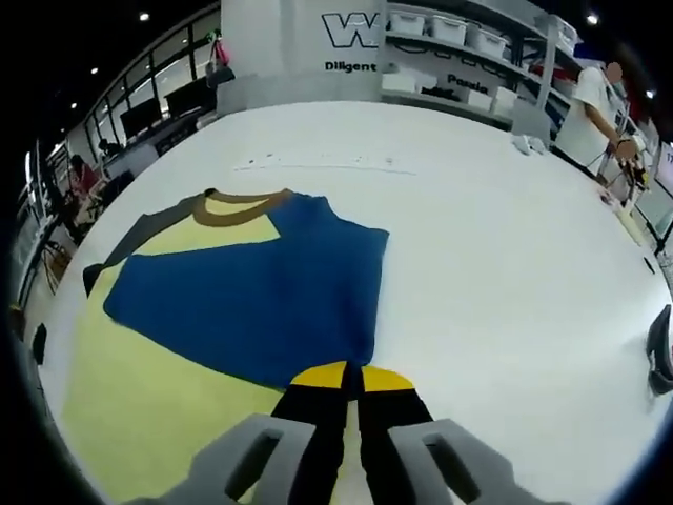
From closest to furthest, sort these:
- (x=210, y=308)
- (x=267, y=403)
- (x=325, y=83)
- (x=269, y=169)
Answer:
(x=267, y=403) → (x=210, y=308) → (x=269, y=169) → (x=325, y=83)

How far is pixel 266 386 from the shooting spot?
0.11 metres

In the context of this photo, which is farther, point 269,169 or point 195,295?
point 269,169

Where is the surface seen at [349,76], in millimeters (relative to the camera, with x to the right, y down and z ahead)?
(11, -1957, 1708)

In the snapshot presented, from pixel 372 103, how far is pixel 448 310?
0.80 metres

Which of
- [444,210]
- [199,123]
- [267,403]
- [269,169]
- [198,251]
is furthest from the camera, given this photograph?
[199,123]

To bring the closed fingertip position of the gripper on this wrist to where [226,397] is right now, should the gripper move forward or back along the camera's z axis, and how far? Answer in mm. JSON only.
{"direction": "back", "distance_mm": 20}

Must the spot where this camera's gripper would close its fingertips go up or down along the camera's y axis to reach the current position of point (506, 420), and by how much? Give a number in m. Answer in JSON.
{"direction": "down", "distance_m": 0.055}

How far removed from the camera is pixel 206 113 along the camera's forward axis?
1.50m

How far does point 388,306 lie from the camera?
159mm

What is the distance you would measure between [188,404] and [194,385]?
16mm

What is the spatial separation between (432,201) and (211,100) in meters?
2.60

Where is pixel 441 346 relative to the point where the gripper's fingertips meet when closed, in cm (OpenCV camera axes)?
(5.3, 0.3, 1.0)

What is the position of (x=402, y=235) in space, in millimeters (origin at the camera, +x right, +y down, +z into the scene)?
(51, -27, 206)

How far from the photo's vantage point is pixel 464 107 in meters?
1.36

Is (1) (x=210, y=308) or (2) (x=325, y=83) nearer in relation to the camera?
(1) (x=210, y=308)

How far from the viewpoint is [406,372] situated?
0.13 metres

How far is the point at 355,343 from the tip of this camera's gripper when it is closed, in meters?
0.01

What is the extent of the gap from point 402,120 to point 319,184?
411 millimetres

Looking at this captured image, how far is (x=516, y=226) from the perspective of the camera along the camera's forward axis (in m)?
0.22

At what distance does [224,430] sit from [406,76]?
2085mm

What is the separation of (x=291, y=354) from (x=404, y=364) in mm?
72

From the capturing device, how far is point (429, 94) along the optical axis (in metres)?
1.41

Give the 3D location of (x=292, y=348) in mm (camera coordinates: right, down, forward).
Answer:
(-34, 53, 127)

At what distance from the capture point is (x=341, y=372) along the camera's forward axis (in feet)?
0.30

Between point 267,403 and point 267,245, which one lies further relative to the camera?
point 267,245

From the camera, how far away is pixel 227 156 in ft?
1.17
